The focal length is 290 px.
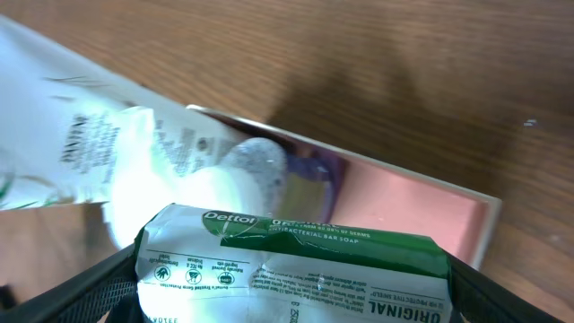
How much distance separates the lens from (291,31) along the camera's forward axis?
0.285 meters

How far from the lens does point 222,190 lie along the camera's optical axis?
140mm

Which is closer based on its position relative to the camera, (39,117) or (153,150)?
(39,117)

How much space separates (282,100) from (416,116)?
12.0cm

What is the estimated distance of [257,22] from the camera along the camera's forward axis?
307 mm

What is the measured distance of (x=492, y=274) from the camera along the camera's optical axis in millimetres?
186

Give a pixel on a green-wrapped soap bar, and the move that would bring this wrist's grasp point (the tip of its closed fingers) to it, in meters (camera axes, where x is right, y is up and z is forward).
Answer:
(296, 261), offset (0.003, 0.009, -0.021)

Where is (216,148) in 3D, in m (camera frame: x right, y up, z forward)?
(-0.041, 0.007, 0.176)

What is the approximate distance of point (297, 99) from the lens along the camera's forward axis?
0.272 metres

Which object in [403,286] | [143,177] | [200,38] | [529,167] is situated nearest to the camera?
[403,286]

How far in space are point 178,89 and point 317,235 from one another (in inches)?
12.85

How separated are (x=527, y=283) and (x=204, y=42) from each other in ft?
1.195

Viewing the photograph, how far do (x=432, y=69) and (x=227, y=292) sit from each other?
0.715 ft

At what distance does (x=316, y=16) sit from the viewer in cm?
27.4

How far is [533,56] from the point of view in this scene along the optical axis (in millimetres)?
190

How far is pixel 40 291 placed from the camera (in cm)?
45.1

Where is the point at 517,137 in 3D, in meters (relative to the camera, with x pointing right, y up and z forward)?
(0.153, 0.015, 0.189)

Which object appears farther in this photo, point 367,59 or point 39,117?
point 367,59
